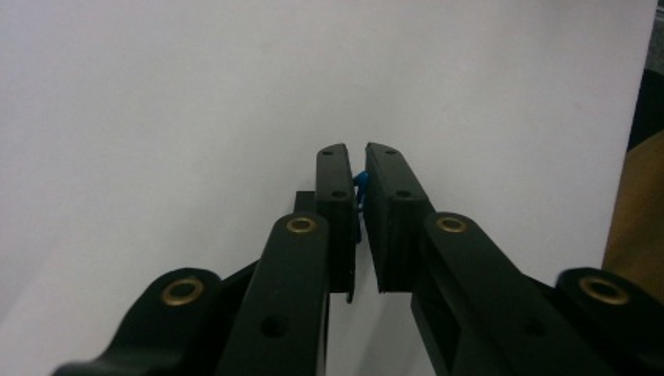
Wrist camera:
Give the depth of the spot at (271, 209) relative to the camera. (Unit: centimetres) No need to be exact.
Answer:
Approx. 12 cm.
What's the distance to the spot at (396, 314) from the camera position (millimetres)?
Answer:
Approx. 109 mm.
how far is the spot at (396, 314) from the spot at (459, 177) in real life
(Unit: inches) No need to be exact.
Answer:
Approx. 2 in.
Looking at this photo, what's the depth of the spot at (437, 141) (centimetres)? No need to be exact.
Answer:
Approx. 13 cm.
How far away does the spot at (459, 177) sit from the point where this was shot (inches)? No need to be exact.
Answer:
Approx. 5 in.
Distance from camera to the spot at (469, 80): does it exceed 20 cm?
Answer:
No.
